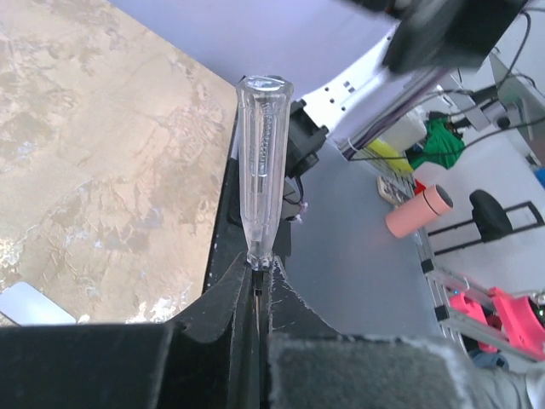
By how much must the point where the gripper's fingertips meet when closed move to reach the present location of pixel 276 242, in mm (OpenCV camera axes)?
(6, 29, 354)

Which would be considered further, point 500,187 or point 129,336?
point 500,187

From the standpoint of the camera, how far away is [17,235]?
0.981 feet

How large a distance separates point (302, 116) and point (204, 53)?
337 mm

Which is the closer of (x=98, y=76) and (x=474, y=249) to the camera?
(x=98, y=76)

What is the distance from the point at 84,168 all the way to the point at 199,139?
0.629 feet

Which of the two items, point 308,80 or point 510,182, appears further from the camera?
point 510,182

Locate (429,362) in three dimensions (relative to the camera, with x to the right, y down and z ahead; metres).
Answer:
(0.014, 0.014, 0.031)

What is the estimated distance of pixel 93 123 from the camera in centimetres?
41.7

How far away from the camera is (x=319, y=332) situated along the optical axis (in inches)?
2.83

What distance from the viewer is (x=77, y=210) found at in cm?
34.6

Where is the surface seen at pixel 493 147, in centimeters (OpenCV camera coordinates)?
(169.7, -46.7, 258.6)

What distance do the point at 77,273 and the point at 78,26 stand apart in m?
0.392

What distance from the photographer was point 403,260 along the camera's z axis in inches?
28.58

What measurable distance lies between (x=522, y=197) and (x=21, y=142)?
2.779 meters

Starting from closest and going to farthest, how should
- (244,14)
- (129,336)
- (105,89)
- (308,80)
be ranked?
1. (129,336)
2. (105,89)
3. (244,14)
4. (308,80)

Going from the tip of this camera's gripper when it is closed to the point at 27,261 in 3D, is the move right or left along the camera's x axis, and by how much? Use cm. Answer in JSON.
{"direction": "left", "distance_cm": 21.5}

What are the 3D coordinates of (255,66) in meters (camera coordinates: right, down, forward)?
(-0.048, -0.294, 0.693)

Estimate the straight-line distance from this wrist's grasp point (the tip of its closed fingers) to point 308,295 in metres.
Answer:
0.054

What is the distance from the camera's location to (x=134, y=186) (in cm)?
40.7

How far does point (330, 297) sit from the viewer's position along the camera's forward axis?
0.510 m

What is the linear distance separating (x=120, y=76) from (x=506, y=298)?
1.054 meters

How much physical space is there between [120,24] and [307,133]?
1.282ft

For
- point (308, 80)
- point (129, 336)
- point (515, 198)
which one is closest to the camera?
point (129, 336)

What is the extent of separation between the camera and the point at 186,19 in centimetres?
61.3

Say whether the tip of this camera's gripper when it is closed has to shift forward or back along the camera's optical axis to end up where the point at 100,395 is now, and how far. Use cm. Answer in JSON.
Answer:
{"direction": "back", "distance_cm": 11.1}

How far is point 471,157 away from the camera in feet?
8.787
